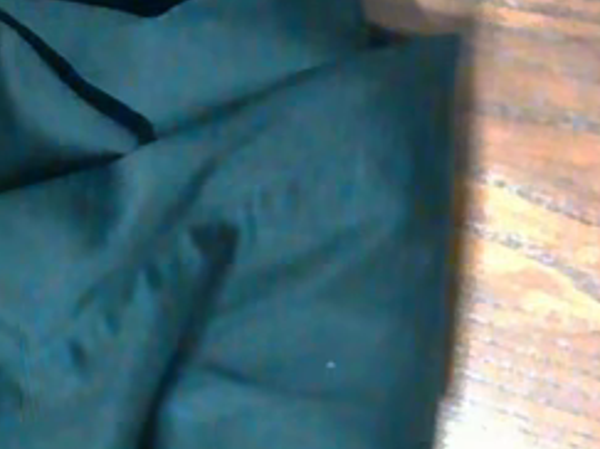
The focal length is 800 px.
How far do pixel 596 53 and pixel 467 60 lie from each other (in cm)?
3.5

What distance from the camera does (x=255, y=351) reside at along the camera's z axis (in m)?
0.25

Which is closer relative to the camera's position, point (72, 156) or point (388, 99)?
point (388, 99)

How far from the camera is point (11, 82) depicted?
26.3 cm

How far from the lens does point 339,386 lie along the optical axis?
24.1cm

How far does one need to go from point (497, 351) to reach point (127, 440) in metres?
0.12

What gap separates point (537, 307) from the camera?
0.25 m

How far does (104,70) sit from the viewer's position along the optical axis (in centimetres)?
25.5

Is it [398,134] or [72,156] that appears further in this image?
[72,156]

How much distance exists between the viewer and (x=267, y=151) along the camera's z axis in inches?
9.50

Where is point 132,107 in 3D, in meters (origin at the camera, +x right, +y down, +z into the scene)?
(-0.055, -0.038, 0.255)

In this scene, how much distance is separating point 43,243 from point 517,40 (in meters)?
0.16

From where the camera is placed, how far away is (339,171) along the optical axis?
237 millimetres

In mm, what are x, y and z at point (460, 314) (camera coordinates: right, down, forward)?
(47, 27, 251)

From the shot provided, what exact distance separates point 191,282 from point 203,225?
0.02 meters

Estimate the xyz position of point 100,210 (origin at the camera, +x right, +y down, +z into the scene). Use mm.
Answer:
(-63, -4, 247)

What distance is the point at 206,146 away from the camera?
243 millimetres

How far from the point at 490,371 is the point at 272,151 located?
9.2cm

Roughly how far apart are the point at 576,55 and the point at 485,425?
0.11m

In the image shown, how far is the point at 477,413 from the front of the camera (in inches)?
9.82
